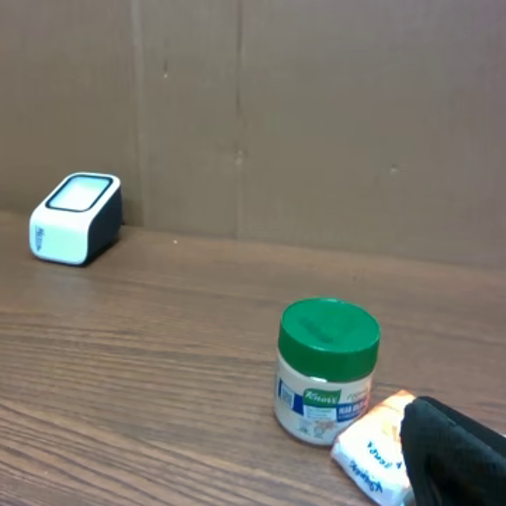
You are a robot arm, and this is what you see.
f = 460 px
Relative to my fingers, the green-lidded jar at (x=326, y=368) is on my right.
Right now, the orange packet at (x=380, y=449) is 23.9 centimeters from the gripper tips.
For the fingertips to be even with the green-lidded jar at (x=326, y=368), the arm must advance 16.0 centimeters.
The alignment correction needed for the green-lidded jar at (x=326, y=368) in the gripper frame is 8.8 centimeters to the right and 11.6 centimeters down.
